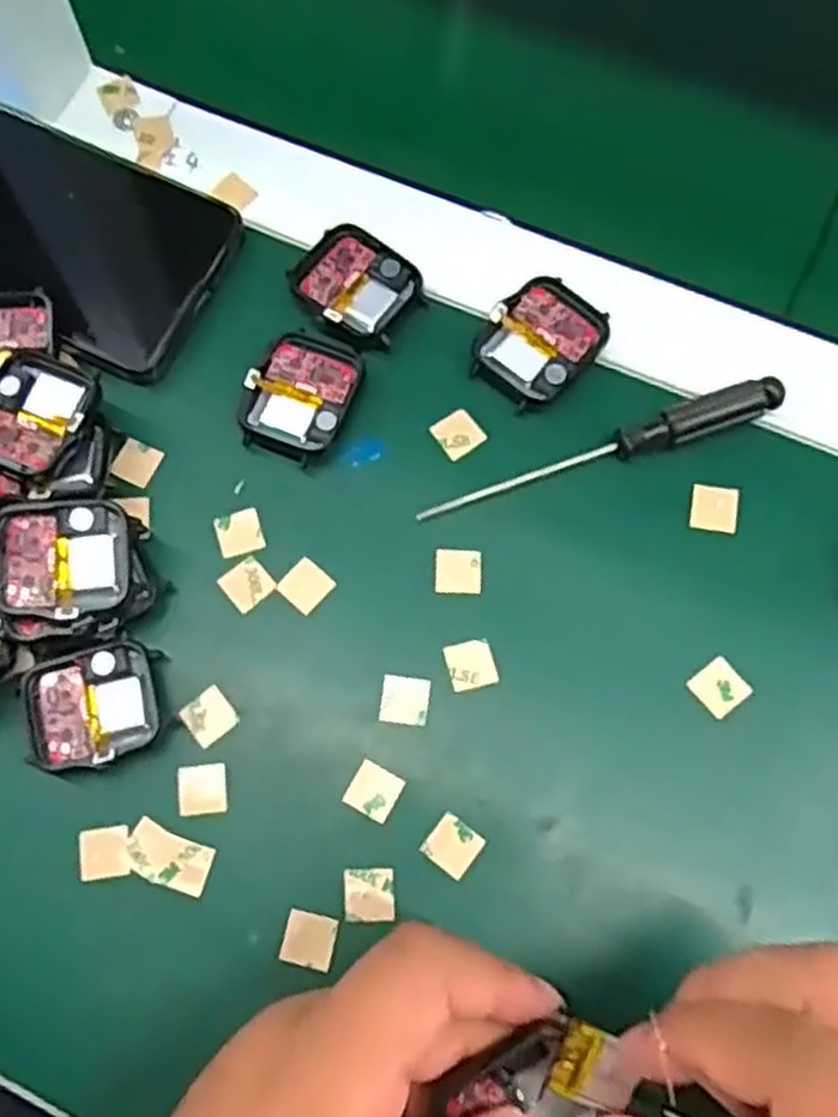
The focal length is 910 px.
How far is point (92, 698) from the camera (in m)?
0.295
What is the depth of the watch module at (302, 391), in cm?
32.9
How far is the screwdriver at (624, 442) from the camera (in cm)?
31.7
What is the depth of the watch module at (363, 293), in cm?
33.9
